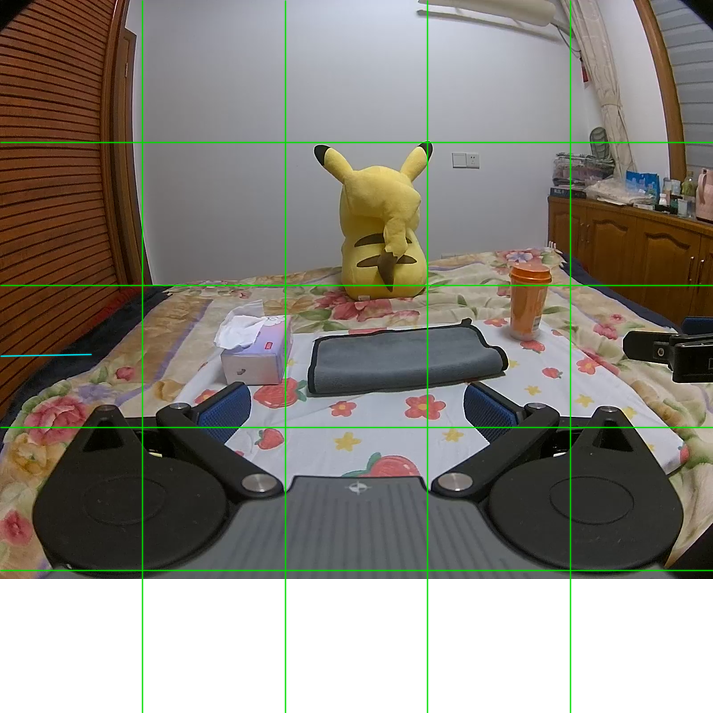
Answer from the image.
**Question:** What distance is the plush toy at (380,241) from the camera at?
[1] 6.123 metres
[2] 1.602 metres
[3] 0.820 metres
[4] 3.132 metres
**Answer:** [3] 0.820 metres

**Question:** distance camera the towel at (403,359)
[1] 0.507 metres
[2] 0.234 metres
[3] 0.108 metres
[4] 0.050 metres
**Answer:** [1] 0.507 metres

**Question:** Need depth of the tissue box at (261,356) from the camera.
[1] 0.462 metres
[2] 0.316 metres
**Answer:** [1] 0.462 metres

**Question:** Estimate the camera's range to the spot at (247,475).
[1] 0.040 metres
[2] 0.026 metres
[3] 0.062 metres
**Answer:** [3] 0.062 metres

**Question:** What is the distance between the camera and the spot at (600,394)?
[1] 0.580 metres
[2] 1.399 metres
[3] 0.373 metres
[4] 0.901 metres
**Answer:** [3] 0.373 metres

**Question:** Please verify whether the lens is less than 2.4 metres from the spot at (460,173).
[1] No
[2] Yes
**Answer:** [2] Yes

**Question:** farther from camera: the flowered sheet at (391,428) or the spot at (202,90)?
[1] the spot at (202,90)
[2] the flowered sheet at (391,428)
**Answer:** [1] the spot at (202,90)

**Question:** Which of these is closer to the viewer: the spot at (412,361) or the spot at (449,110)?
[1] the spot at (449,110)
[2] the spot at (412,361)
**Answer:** [2] the spot at (412,361)

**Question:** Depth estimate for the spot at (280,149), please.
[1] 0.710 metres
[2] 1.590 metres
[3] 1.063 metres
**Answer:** [2] 1.590 metres

